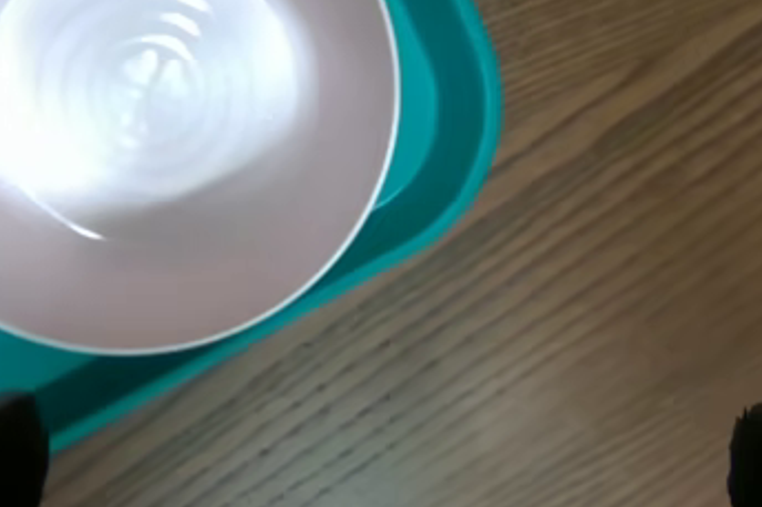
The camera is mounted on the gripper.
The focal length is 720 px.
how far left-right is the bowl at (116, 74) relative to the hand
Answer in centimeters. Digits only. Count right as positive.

-7.4

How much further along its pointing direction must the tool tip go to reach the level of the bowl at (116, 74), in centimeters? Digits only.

11.7

